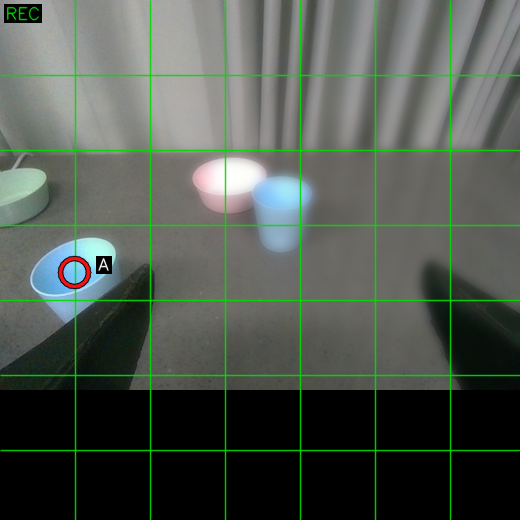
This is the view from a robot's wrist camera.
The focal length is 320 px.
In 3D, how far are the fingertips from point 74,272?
~13.2 inches
